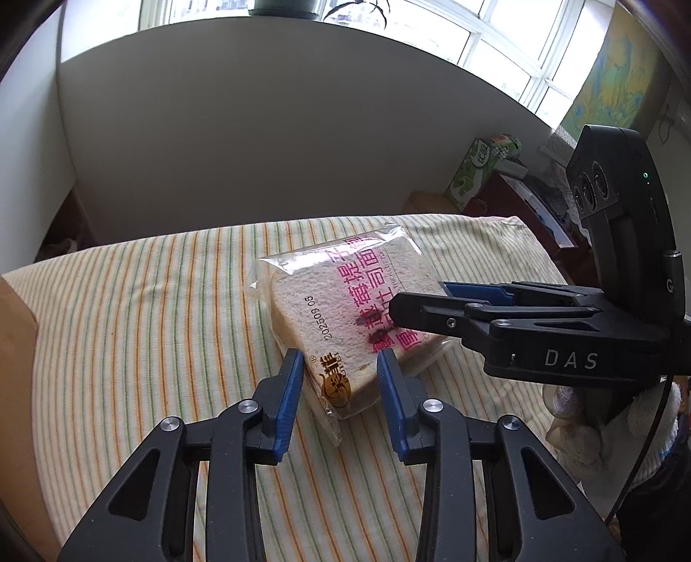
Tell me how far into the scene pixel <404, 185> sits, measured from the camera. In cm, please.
It's about 75.3 centimetres away.
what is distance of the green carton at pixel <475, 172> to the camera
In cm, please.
The camera is 68.9 centimetres from the green carton at pixel <475, 172>.
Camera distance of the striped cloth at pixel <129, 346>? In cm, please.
Estimated at 12.5 centimetres.
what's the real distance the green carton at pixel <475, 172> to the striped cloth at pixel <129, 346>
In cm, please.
I get 87.5 centimetres.
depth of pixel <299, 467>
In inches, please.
Roughly 4.6 inches from the viewpoint.
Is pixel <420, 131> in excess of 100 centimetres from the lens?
no
